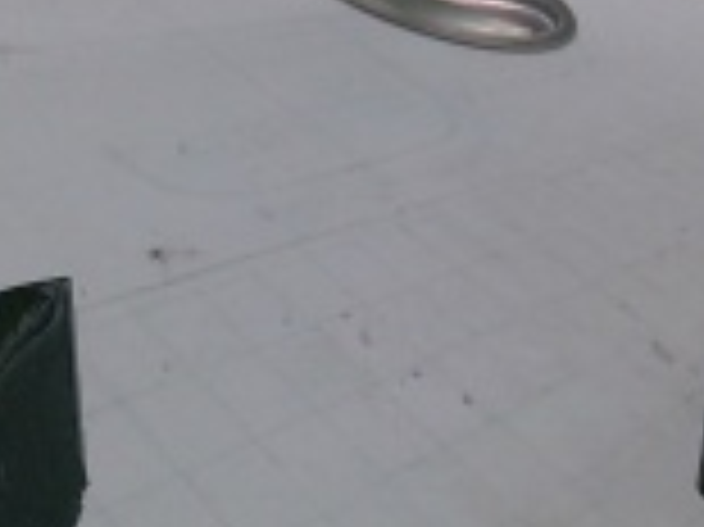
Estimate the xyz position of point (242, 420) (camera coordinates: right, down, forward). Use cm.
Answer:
(-2.4, 3.5, 21.7)

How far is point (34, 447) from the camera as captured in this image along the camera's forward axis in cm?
8.5

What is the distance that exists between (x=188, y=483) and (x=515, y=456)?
0.079 metres

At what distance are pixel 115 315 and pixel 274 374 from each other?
4.1 centimetres

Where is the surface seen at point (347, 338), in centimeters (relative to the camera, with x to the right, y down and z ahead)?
(-0.2, 1.9, 25.1)

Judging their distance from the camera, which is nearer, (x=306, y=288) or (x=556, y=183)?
(x=306, y=288)

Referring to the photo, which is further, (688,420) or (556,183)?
(556,183)

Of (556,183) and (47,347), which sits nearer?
(47,347)

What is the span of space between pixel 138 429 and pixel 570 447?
10.4 cm

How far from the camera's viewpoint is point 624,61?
1.608ft

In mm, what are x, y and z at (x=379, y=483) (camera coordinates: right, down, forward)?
(6, 48, 212)

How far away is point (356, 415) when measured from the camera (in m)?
0.229

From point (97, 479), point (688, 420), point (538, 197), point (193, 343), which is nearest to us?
point (97, 479)

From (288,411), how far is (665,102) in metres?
0.301

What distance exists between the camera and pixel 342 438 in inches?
8.69

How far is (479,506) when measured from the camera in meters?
0.216

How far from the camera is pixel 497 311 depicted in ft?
0.919

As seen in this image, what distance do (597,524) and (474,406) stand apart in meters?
0.040

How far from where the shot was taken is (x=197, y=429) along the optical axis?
0.211m

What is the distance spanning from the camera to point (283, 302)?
0.257m

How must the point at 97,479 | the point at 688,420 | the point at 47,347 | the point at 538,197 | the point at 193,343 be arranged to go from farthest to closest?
the point at 538,197 > the point at 688,420 > the point at 193,343 > the point at 97,479 > the point at 47,347

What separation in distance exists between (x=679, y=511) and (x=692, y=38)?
0.387m

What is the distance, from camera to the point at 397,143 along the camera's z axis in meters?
0.350
